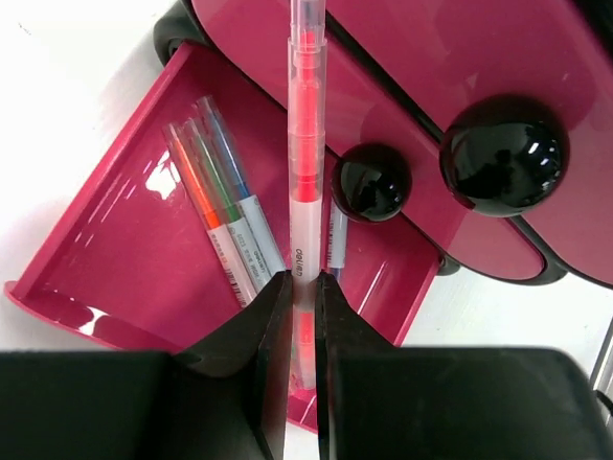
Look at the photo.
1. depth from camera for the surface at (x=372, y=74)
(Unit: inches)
4.8
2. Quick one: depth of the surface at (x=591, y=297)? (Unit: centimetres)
36.8
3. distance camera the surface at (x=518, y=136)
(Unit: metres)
0.092
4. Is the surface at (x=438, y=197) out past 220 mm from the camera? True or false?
False.
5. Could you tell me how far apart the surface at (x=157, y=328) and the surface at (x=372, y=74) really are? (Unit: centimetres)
15.6
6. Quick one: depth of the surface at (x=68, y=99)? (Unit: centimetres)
19.2
